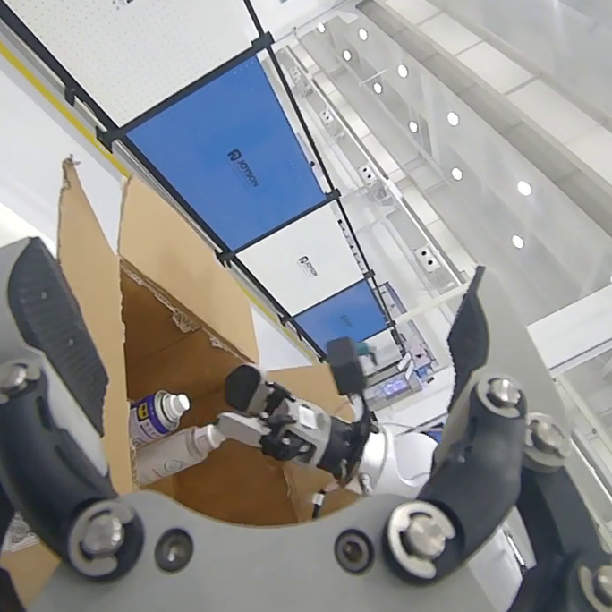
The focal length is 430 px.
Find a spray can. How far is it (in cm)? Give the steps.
Location: (157, 415)
Edges: (150, 394), (166, 434)
Size in the image = sqrt((166 - 150)**2 + (434 - 394)**2) = 43 px
True size ~ 4.5 cm
Distance from the camera = focal length * true size / size in the image = 430 * 4.5 / 43 = 45.0 cm
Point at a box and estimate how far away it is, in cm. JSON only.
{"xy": [165, 313], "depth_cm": 46.7}
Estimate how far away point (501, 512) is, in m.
0.06
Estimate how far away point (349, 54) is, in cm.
775.7
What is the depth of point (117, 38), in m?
2.22
